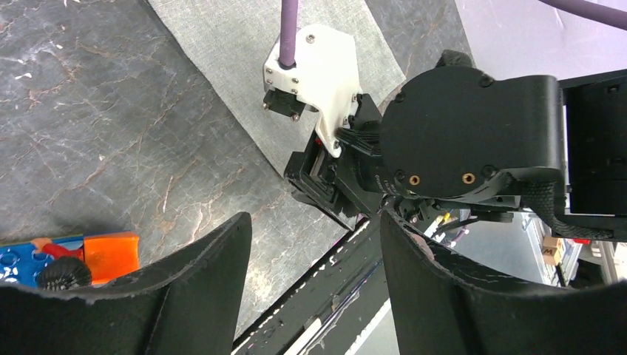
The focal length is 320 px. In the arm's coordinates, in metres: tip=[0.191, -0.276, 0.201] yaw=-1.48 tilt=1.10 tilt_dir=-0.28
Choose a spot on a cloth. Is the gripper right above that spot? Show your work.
Cloth: pixel (225, 29)
Going straight down, the gripper lands at: (199, 215)
Offset right in the image ≈ 0.017 m
Offset up in the image ≈ 0.188 m
Image right, in the arm's axes = (cos(yaw), sin(yaw)) = (cos(-1.48), sin(-1.48)) = (0.091, -0.996)
Image up, in the arm's axes = (-sin(yaw), cos(yaw)) = (0.996, 0.091)
Move = offset right × image right + offset up × image up = 0.017 × (0.091, -0.996) + 0.188 × (0.996, 0.091) = (0.189, 0.000) m
Target = tip + move = (0.191, -0.276) + (0.189, 0.000) = (0.380, -0.276) m
Length of the move = √(0.189² + 0.000²) = 0.189 m
Lined up (within 0.02 m)? 0.189 ≥ 0.02, so no
